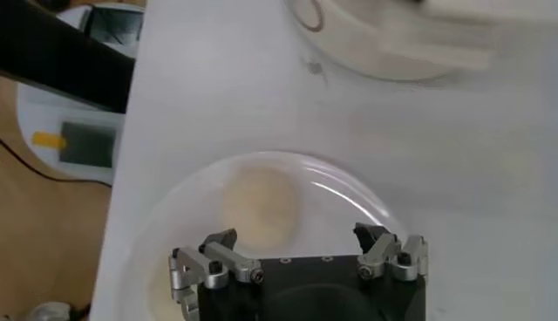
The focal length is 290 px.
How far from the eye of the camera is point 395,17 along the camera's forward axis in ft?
0.689

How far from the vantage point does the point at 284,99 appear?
1.127ft

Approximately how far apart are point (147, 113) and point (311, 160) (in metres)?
0.199

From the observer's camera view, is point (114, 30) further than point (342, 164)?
Yes

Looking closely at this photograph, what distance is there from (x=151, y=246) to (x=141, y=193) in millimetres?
63

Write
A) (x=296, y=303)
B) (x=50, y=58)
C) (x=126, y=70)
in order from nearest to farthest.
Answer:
(x=296, y=303)
(x=50, y=58)
(x=126, y=70)

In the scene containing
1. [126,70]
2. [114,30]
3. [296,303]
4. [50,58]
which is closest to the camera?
[296,303]

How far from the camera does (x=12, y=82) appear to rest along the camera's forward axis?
1.079 m

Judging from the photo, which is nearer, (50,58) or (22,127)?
(50,58)

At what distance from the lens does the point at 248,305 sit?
0.131 m

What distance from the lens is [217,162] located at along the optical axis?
30.9 centimetres

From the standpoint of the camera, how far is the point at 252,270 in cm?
14.5

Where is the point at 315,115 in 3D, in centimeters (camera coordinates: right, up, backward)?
(4.0, 6.0, -34.2)

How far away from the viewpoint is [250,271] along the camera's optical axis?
14.5 cm

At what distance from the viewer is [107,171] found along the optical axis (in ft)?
2.738

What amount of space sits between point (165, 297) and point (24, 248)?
107.8 cm

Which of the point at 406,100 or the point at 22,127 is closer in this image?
the point at 406,100

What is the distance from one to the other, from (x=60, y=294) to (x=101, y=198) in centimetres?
35.6

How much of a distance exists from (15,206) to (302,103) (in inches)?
48.20

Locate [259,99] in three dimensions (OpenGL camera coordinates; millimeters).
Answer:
(-26, 80, -343)

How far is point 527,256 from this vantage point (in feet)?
1.072

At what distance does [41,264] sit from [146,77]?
41.87 inches

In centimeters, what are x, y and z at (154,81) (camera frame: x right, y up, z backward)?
(-15.1, 10.1, -34.2)
